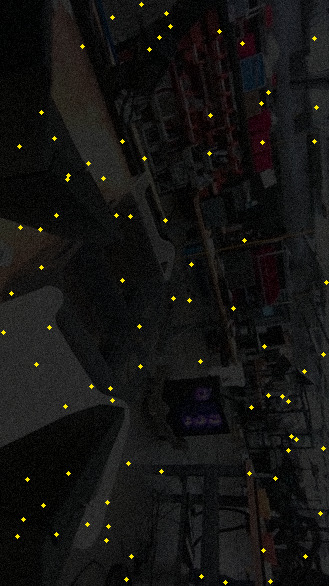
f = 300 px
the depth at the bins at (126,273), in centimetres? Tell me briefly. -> Maybe 59 cm.
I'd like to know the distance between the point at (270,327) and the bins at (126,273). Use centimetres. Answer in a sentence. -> My estimate is 412 cm.
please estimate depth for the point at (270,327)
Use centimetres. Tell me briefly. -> Roughly 433 cm.
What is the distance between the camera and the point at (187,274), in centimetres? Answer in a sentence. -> I'd say 335 cm.
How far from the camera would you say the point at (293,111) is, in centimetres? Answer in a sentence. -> I'd estimate 379 cm.
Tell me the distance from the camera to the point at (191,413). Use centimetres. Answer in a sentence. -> It's about 224 cm away.
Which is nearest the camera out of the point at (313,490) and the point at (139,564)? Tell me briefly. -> Should be the point at (139,564).
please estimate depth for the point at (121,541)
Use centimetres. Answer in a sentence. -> The depth is 166 cm.
